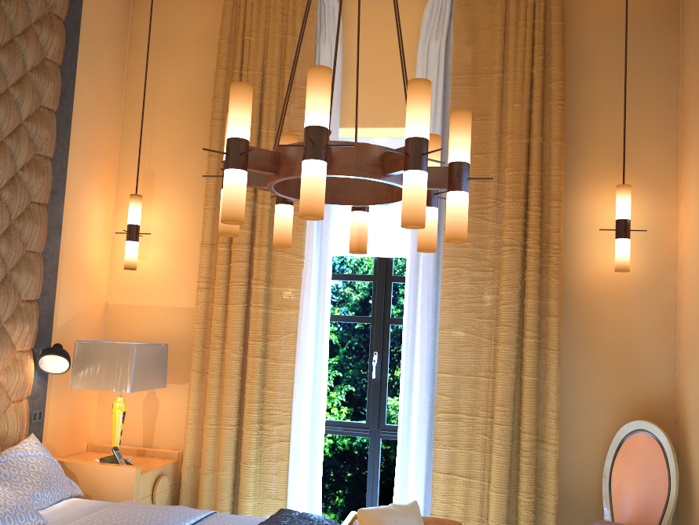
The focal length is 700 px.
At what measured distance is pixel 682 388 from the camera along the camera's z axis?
4.24 metres

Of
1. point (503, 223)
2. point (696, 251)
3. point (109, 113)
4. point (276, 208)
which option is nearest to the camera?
point (276, 208)

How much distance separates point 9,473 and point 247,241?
200 centimetres

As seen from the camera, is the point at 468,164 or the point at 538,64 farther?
the point at 538,64

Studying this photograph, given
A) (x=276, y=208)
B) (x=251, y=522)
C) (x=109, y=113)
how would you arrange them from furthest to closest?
(x=109, y=113)
(x=251, y=522)
(x=276, y=208)

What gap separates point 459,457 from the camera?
14.4 ft

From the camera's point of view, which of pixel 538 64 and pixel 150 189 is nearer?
pixel 538 64

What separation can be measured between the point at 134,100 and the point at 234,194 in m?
3.06

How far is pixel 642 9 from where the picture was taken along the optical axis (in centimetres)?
463

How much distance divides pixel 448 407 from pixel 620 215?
5.21 ft

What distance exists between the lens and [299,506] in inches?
177

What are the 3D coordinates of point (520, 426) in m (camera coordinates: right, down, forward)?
(1.05, 1.01, 4.30)

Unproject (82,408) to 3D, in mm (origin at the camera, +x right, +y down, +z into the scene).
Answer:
(-1866, 1019, 4830)

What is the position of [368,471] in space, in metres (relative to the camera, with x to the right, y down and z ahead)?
(0.13, 1.47, 4.86)

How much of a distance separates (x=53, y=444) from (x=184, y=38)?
9.93ft

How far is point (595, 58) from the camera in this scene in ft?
15.2

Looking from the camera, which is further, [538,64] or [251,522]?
[538,64]

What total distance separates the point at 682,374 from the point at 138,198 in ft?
12.3

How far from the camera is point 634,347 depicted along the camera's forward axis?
4.40 m

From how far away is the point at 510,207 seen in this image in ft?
14.5

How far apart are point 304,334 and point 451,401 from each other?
1.05m

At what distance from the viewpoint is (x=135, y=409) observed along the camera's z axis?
495cm

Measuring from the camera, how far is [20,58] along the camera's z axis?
3918 millimetres
